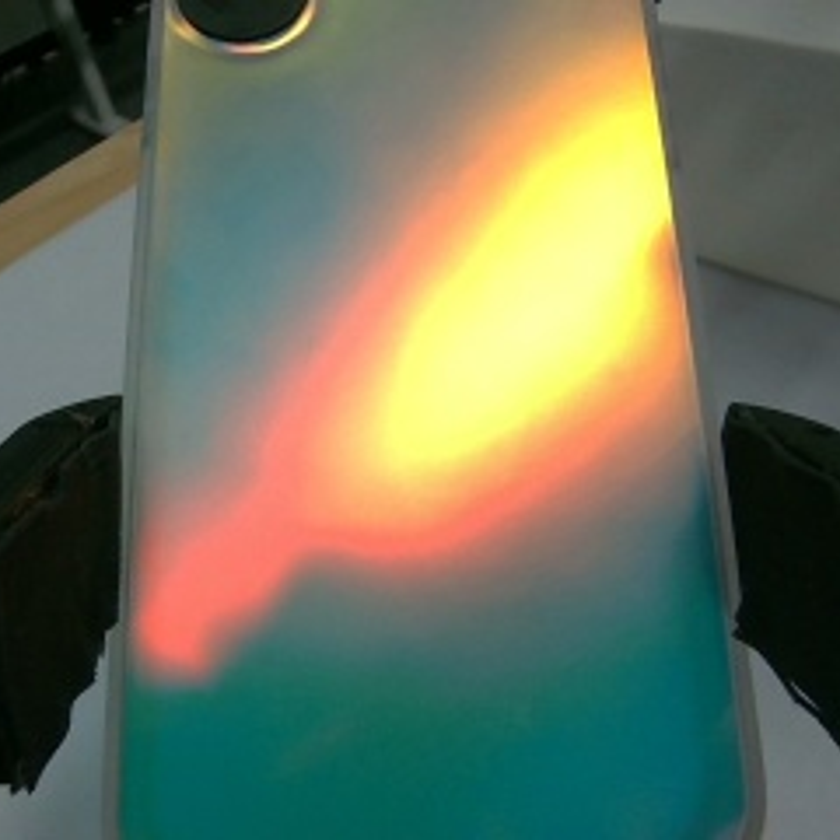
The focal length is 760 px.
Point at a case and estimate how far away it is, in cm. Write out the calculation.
Pixel: (414, 435)
Endpoints: (124, 420), (705, 420)
Span in pixels = 705 − 124 = 581 px
True span ≈ 6.5 cm
Depth = focal length × true span ÷ span in pixels = 760 × 6.5 ÷ 581 = 8.5 cm
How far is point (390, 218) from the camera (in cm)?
8.9
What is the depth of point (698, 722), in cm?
7.9
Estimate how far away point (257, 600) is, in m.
0.080
